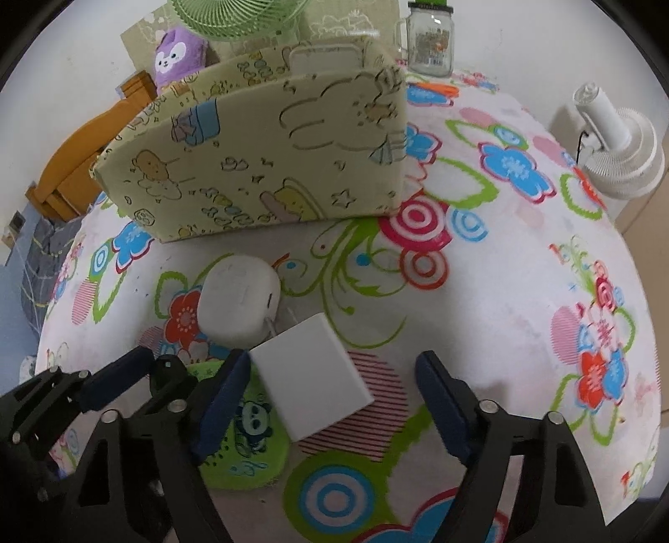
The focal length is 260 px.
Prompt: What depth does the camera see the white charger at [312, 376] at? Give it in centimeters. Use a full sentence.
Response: The white charger at [312, 376] is at a depth of 10 cm.

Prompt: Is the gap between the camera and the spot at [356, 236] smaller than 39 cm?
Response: yes

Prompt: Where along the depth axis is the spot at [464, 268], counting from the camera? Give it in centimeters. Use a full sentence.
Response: The distance from the camera to the spot at [464, 268] comes out to 14 cm.

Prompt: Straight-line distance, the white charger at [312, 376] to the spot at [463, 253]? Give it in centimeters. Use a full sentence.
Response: The Euclidean distance from the white charger at [312, 376] to the spot at [463, 253] measures 11 cm.

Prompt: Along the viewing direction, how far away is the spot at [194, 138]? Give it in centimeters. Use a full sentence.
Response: The scene depth at the spot at [194, 138] is 10 cm.

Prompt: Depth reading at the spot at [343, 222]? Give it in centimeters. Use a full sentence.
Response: The range from the camera to the spot at [343, 222] is 17 cm.

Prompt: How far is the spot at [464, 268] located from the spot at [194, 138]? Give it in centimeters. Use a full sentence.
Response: Going straight from the spot at [464, 268] to the spot at [194, 138] covers 16 cm.

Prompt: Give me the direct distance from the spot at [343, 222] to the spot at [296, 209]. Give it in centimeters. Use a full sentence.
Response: distance from the spot at [343, 222] to the spot at [296, 209] is roughly 3 cm

